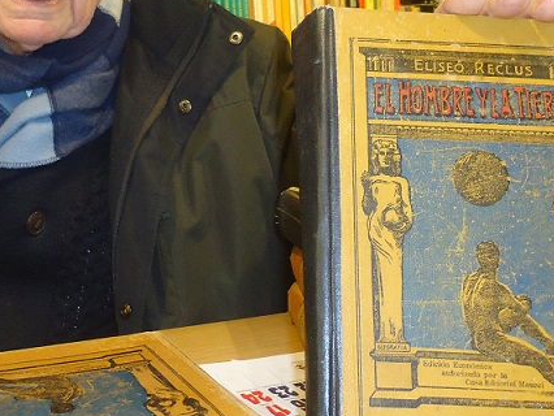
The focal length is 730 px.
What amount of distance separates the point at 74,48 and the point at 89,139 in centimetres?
14

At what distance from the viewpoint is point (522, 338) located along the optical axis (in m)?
0.50

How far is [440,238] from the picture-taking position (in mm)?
509

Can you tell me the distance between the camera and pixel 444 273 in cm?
50

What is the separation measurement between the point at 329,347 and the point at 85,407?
0.17 meters

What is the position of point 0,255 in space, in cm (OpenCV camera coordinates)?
(-41, 7, 107)

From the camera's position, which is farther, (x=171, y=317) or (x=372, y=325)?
(x=171, y=317)

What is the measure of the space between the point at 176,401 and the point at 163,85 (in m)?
0.70

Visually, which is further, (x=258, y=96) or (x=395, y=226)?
(x=258, y=96)

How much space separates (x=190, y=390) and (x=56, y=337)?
2.01ft

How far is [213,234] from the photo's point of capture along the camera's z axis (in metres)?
1.14

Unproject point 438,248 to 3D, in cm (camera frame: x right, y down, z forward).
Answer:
(11, 3, 51)

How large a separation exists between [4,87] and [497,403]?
867mm

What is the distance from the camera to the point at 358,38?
20.3 inches

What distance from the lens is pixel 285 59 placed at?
1.27m

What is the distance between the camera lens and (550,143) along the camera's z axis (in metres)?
0.54

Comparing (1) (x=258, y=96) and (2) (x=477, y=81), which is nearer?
(2) (x=477, y=81)

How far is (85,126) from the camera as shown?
110 cm

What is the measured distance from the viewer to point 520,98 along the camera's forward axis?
21.3 inches

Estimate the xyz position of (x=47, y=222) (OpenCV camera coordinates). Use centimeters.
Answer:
(-34, 2, 108)

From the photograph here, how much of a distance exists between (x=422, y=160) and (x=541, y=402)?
0.17 meters
